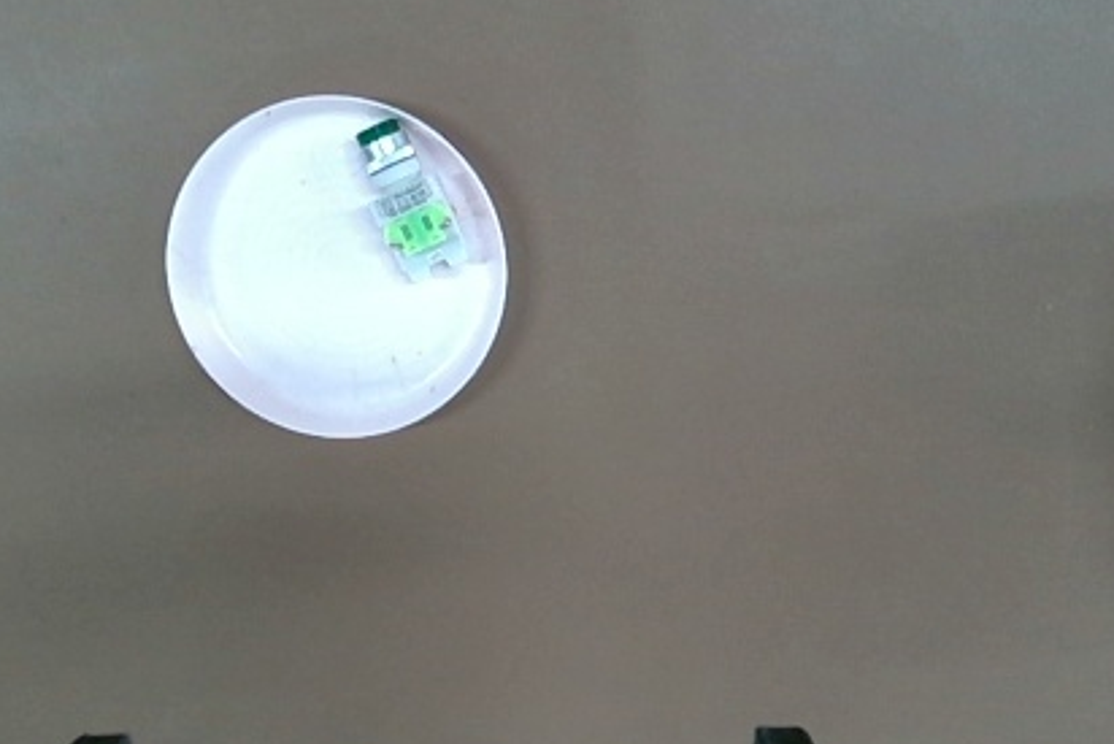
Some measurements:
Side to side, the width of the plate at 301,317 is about 0.18 m.
